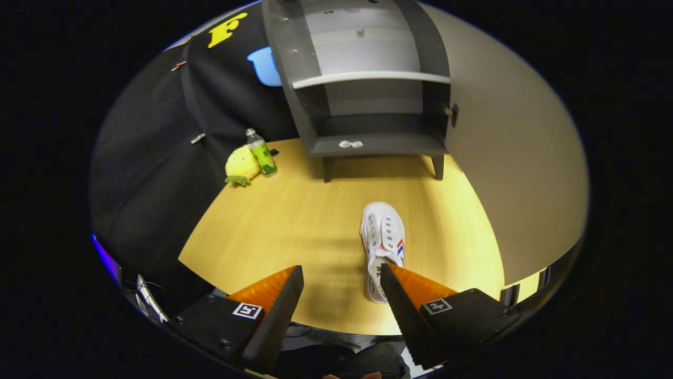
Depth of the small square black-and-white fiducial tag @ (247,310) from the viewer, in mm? About 60 mm.
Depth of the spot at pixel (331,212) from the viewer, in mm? About 415 mm.
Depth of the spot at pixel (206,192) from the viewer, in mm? About 739 mm.
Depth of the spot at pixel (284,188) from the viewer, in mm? About 508 mm.
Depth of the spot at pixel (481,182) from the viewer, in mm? About 201 mm.
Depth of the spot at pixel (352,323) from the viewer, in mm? About 221 mm.
